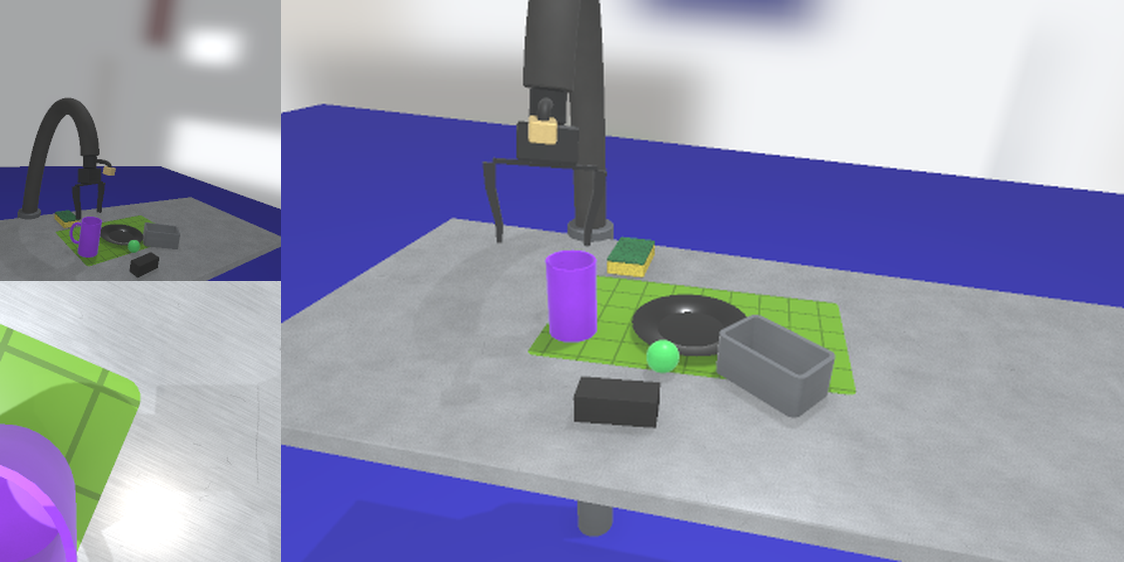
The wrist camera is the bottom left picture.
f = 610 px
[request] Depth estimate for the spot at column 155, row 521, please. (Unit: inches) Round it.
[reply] I'd say 11 in.
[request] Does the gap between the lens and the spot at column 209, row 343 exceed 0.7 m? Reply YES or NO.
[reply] NO
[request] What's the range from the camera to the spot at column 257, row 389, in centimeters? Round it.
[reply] Estimated at 29 cm.
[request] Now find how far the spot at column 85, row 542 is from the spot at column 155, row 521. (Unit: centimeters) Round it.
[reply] Estimated: 3 cm.
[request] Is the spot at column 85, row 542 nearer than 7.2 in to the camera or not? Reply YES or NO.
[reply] NO
